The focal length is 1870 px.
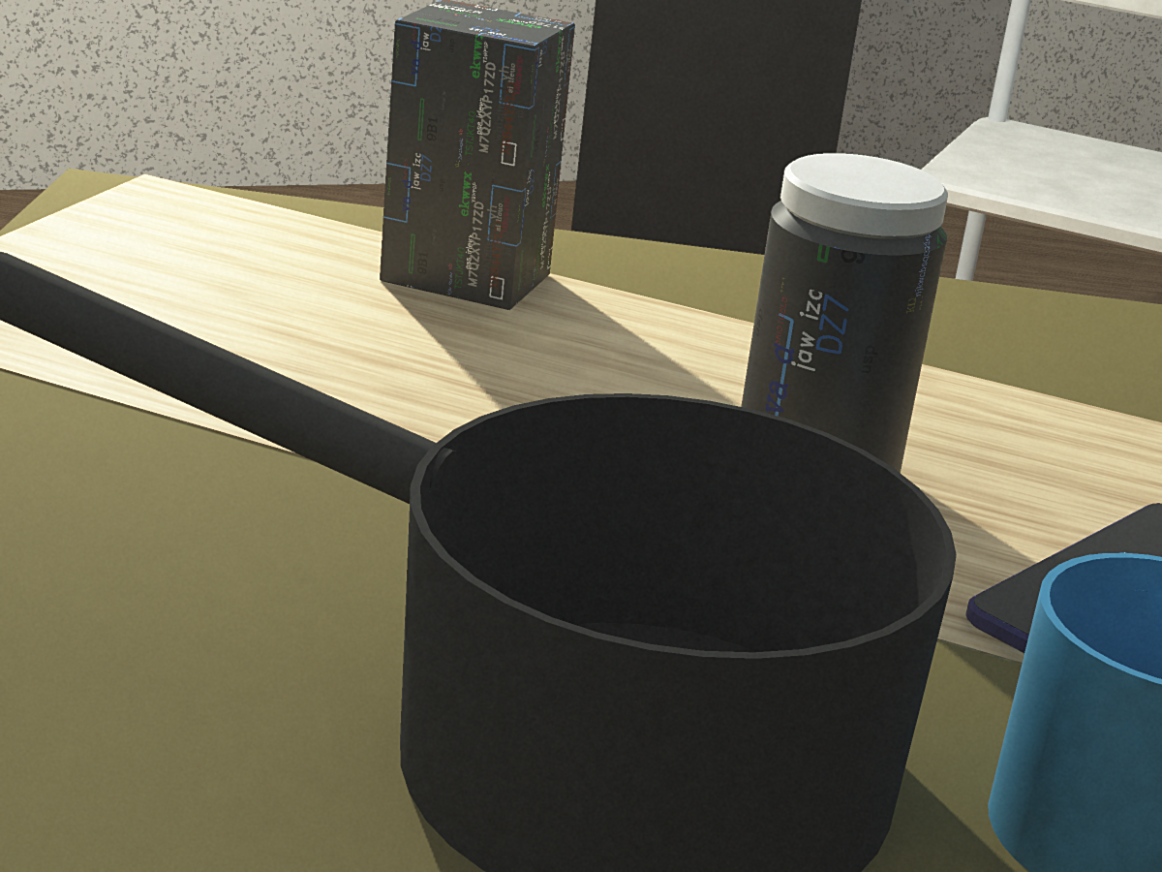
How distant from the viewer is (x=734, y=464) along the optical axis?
0.661m

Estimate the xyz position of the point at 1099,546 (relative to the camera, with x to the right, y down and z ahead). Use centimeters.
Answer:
(21.5, 4.6, 77.5)

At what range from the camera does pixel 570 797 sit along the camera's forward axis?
21.01 inches

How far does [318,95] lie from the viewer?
11.902 ft

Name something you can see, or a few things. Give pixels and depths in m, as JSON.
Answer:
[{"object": "jar", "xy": [847, 298], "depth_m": 0.753}, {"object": "box", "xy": [474, 151], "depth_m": 0.936}]

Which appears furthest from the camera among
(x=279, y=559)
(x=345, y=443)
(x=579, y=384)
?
(x=579, y=384)

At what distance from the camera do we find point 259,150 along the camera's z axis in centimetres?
363.7

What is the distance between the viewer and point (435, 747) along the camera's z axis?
0.566 meters

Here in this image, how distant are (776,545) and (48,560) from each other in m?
0.270

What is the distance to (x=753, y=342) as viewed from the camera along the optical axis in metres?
0.796

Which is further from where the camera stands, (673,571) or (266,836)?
(673,571)

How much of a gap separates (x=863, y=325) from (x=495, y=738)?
290mm

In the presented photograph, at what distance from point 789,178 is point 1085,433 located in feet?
0.767

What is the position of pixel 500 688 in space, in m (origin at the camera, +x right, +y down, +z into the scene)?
(-0.023, 0.072, 0.532)

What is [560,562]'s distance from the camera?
0.673 metres

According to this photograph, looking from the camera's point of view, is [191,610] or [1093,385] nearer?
[191,610]

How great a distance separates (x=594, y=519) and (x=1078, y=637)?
172mm

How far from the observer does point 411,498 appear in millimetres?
569
